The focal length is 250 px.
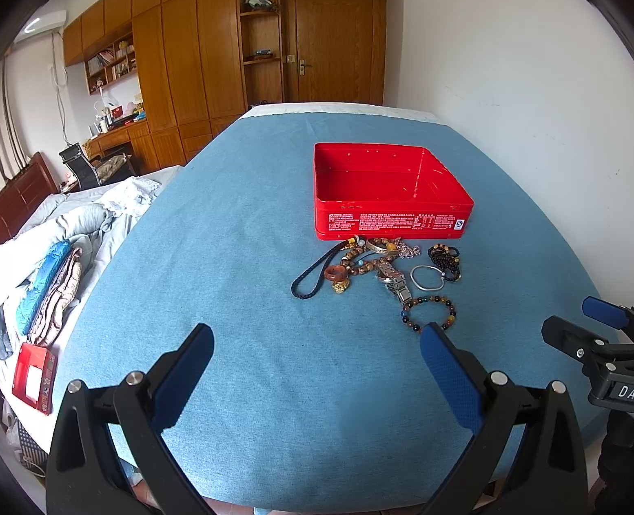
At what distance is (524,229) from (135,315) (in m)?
0.69

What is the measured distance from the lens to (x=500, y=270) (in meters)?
0.31

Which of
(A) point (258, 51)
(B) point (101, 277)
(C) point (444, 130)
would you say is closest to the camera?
(B) point (101, 277)

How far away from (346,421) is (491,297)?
9.47 inches

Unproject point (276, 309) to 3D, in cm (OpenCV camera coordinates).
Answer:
(-4.5, 5.9, 27.8)

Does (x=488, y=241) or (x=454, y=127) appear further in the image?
(x=454, y=127)

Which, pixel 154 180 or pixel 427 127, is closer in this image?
pixel 427 127

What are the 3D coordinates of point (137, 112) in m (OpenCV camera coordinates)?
(-1.967, -1.593, 1.896)

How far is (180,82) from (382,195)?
2.20 meters

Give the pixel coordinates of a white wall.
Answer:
[520,92]

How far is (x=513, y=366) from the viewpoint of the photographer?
20.3 cm

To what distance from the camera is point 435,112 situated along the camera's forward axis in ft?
3.68

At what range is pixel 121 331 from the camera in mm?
252

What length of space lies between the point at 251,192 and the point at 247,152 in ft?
0.78

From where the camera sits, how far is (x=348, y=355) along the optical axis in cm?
23.8

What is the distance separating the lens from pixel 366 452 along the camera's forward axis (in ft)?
0.55

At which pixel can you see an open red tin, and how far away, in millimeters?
(392,192), 453 millimeters

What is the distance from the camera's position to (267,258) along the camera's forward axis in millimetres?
333

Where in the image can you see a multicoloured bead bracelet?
(428, 314)

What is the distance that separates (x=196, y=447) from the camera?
0.546 feet

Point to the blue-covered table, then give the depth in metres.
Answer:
(235, 275), 0.312 metres

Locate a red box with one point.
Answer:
(33, 377)

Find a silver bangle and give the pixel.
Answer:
(427, 277)
